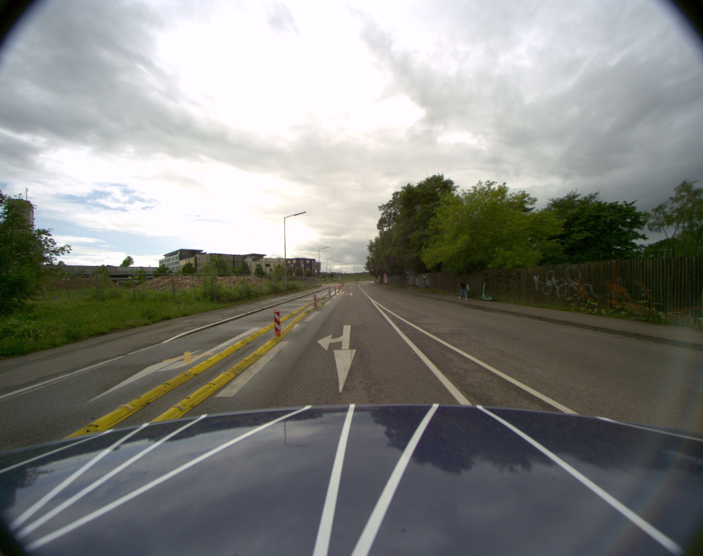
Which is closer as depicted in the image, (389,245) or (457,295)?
(457,295)

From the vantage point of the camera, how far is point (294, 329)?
28.0ft

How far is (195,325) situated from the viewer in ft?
30.9

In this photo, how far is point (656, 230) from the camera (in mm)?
50473

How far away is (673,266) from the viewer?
756 cm

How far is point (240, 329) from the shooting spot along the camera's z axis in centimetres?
882

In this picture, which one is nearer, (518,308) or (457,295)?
(518,308)

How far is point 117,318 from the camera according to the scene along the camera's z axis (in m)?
9.19

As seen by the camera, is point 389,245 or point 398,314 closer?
point 398,314

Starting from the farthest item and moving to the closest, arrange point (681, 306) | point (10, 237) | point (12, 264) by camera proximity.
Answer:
point (10, 237), point (12, 264), point (681, 306)

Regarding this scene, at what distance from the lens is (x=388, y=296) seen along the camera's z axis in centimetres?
2374

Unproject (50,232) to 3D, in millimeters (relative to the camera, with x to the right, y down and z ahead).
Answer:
(-13700, -2177, 11181)

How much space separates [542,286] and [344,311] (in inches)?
392

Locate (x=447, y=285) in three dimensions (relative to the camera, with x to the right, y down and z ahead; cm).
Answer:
(867, 44, 2274)

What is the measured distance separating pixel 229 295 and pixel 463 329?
45.5ft

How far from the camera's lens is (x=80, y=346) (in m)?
6.50

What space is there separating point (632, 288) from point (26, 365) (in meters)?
17.1

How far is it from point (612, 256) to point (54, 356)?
69321 millimetres

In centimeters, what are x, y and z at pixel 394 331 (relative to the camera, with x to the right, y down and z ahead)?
(131, 158, 777)

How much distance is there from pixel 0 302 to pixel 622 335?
846 inches

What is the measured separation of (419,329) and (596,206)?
61103 millimetres

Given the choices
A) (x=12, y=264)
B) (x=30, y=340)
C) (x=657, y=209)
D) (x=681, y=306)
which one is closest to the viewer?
(x=30, y=340)

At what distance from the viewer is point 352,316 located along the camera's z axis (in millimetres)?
10975
